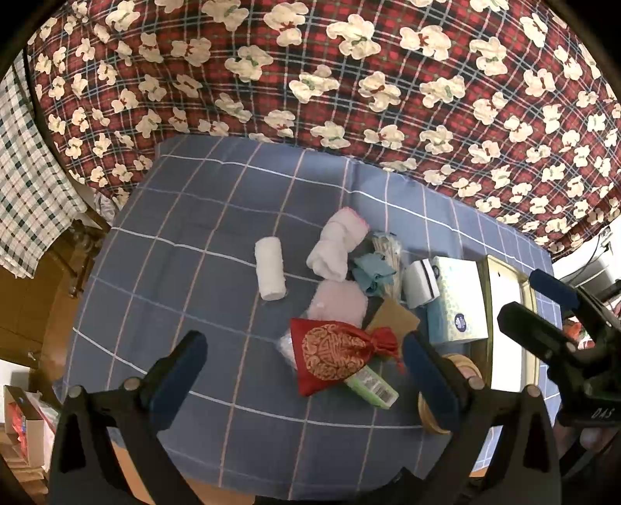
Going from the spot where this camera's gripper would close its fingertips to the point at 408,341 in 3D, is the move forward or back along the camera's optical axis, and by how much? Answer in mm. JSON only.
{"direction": "back", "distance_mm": 29}

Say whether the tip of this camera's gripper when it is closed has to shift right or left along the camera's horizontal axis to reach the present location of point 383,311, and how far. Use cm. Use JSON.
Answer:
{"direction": "right", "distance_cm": 10.1}

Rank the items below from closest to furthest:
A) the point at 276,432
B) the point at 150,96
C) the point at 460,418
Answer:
the point at 460,418 < the point at 276,432 < the point at 150,96

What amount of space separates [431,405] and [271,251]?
262 millimetres

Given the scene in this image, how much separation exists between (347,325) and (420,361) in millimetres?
165

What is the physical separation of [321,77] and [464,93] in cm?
23.3

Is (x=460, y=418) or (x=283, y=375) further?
(x=283, y=375)

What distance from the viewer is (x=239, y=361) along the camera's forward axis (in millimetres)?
266

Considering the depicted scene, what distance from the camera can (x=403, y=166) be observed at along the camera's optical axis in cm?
43.1

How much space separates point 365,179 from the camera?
0.430 metres

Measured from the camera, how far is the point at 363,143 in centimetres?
39.8

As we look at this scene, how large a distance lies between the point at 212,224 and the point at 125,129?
0.416m

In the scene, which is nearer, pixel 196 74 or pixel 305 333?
pixel 305 333

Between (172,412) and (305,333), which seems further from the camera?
(305,333)

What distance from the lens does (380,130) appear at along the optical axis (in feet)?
1.167

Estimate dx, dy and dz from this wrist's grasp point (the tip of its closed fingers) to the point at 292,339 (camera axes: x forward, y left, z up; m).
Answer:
(0.112, 0.012, -0.044)

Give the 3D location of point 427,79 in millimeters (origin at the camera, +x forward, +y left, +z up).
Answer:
(236, -186, 279)

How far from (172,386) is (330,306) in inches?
8.89

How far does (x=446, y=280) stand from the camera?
0.300 meters

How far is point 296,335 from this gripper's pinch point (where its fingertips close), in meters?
0.116

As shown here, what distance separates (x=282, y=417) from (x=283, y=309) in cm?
13.9

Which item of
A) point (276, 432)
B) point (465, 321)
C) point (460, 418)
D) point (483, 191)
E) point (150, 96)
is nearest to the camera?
point (460, 418)

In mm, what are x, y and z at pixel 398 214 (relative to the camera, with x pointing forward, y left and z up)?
(407, -174, 93)

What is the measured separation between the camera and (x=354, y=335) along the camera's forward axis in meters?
0.243

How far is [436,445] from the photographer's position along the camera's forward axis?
0.787ft

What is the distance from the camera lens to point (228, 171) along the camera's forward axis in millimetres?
390

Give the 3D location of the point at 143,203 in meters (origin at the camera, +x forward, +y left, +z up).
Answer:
(0.336, 0.280, 0.107)
